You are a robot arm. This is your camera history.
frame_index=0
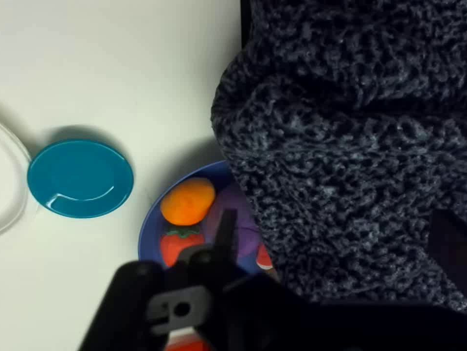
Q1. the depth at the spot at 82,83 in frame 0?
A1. 34.7cm

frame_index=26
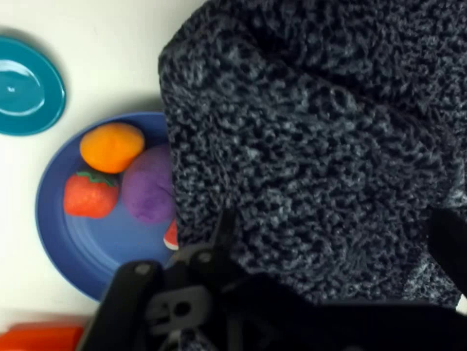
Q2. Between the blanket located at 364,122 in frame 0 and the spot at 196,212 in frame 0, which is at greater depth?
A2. the spot at 196,212 in frame 0

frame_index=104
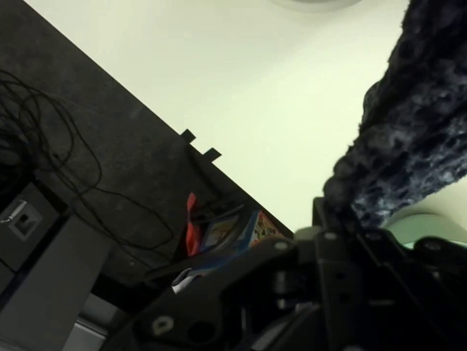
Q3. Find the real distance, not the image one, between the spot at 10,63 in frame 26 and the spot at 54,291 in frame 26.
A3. 27.5cm

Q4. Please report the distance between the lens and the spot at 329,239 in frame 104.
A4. 12.1cm

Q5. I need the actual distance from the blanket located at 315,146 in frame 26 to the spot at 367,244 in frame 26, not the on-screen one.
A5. 11.4cm

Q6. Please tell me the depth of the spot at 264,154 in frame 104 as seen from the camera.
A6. 49.5cm

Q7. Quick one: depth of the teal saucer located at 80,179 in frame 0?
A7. 38.8cm

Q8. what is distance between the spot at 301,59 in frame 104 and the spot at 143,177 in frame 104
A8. 140.9cm

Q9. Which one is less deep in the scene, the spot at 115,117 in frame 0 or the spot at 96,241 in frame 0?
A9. the spot at 115,117 in frame 0

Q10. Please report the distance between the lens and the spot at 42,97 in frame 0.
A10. 35.1cm

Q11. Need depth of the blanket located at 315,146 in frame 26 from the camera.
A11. 27.8cm

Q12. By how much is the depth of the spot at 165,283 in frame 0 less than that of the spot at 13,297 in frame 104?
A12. 150.7cm

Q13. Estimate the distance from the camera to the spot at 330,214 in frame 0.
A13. 29.2cm

